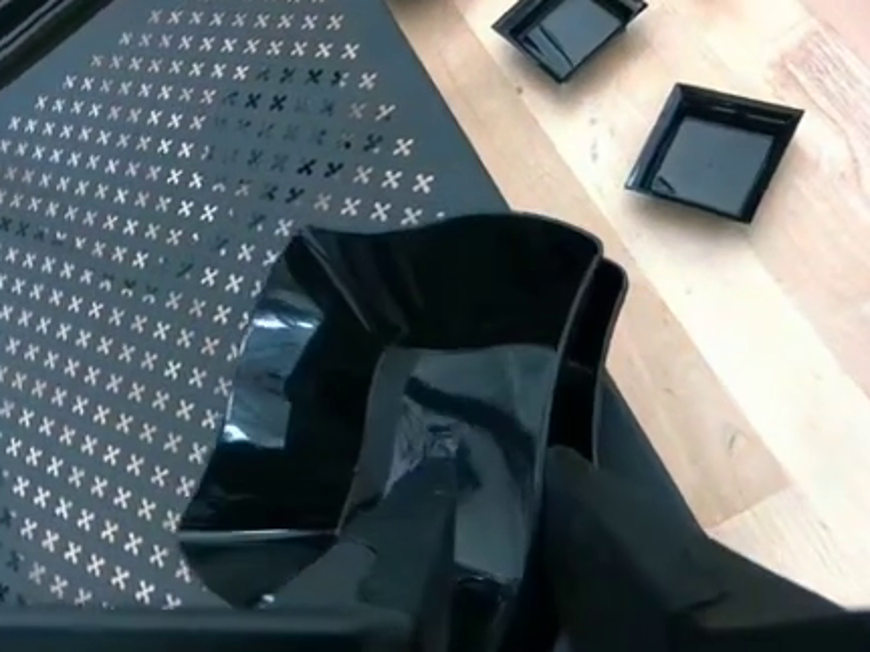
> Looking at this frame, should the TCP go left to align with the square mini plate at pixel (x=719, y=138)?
no
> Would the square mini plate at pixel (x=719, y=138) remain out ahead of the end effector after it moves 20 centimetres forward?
yes
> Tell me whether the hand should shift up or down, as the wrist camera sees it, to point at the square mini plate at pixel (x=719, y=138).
up
